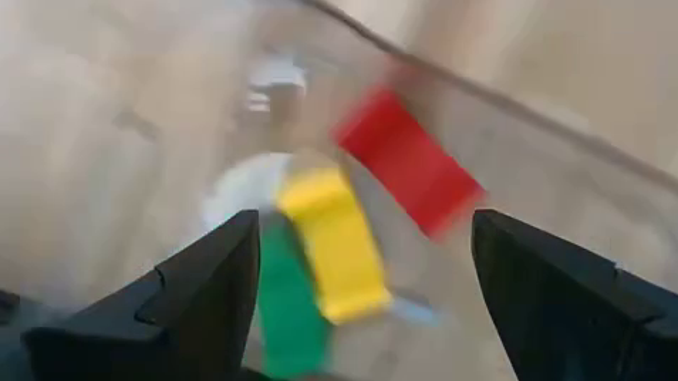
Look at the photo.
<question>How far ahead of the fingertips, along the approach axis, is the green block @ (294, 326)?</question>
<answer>7.8 cm</answer>
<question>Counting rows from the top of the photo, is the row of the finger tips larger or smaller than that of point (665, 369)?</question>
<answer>smaller</answer>
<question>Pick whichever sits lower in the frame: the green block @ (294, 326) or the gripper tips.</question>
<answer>the green block @ (294, 326)</answer>
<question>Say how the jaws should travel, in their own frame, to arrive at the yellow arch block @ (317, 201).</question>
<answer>left 1.1 cm / down 2.8 cm / forward 7.9 cm</answer>
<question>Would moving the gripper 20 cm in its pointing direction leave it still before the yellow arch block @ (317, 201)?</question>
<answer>no</answer>
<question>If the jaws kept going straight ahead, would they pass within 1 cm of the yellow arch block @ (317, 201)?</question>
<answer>no</answer>
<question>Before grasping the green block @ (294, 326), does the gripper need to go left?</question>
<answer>yes</answer>
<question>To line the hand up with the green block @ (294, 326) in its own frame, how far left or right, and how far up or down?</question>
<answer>left 2.2 cm / down 9.2 cm</answer>
